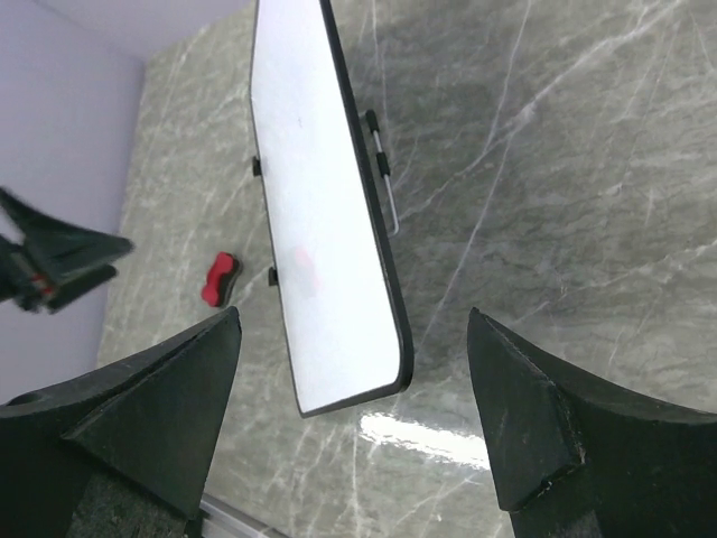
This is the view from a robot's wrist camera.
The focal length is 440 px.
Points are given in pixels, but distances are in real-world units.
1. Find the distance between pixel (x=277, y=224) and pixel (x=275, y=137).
9.6 cm.
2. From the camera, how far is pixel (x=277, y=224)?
48.6 cm.
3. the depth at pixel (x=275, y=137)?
43.7 cm.
